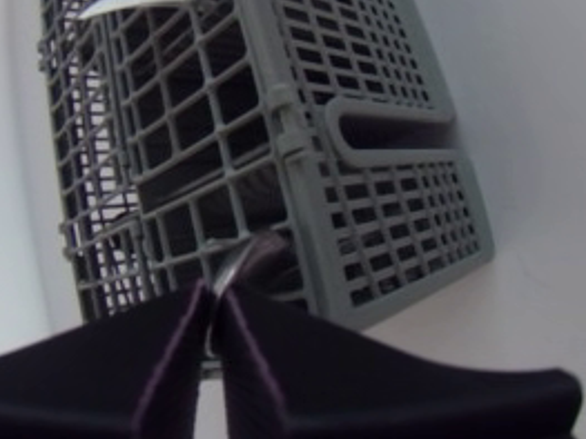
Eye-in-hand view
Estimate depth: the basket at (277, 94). Maybe 0.125 metres.
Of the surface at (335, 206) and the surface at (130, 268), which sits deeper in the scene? The surface at (130, 268) lies farther out.
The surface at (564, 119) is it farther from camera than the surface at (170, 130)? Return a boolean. true
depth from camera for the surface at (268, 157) Its depth is about 0.131 metres.
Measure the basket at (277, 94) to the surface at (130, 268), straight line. Looks like 0.098 metres.
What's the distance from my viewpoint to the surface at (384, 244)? The surface at (384, 244) sits about 0.149 metres away.
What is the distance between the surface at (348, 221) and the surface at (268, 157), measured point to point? 0.028 metres
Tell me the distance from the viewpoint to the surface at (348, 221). The surface at (348, 221) sits about 0.138 metres away.
